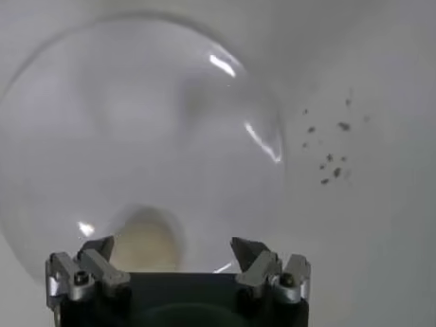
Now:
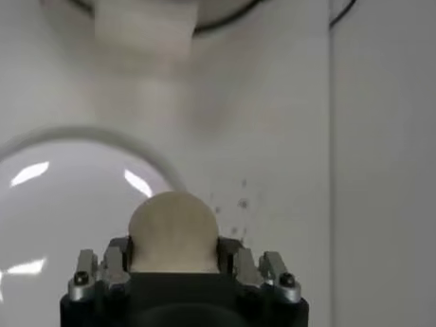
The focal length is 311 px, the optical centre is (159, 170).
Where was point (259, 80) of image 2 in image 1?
out of view
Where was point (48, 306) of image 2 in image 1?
[105, 215]
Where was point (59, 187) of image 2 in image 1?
[128, 79]
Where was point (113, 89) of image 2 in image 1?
out of view
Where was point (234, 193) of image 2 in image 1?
[335, 112]
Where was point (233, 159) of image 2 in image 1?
[338, 70]
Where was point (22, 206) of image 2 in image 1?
[85, 96]
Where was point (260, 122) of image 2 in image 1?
[378, 27]
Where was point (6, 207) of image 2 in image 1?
[67, 95]
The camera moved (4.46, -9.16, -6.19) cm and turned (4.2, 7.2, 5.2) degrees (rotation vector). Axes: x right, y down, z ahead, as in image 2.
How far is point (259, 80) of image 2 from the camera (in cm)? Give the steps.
Match in image 1: out of view, so can't triangulate
Estimated depth: about 47.8 cm
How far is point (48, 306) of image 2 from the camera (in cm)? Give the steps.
Match in image 1: (105, 215)
Lens distortion: small
With the camera's turn undone = (105, 215) rotated by (-4.2, -7.2, -5.2) degrees = (68, 247)
Disparity in y = 247 - 306 = -59 px
Pixels from centre = 247 - 170 = 77 px
Depth = (focal length * move down - pixels from centre * move ahead) / disparity = (311 * (-9.16) - 77 * (-6.19)) / (-59) = (-2848.76 - (-476.63)) / (-59) = -2372.13 / (-59) = 40.2 cm
